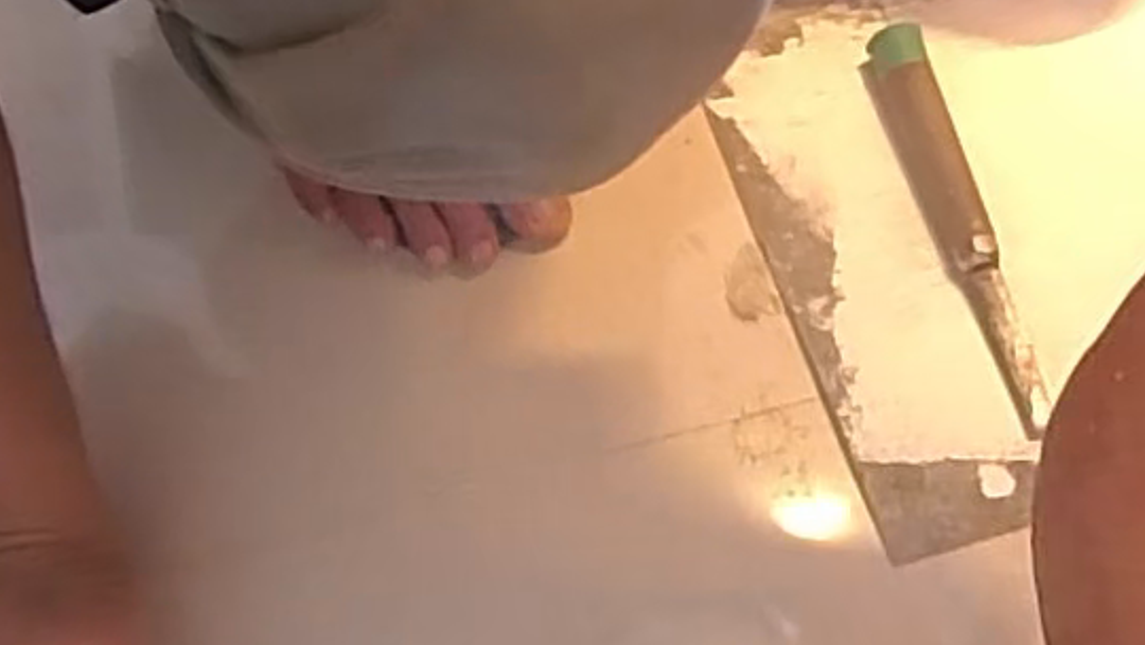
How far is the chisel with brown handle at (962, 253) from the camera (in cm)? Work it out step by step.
Opposite edges: (883, 30), (1032, 441)
Real span ≈ 19.9 cm
Span in pixels = √((1032 − 883)² + (441 − 30)²) = 437 px
Focal length ≈ 1240 px
Depth = focal length × real span ÷ span in pixels = 1240 × 19.9 ÷ 437 = 56.5 cm
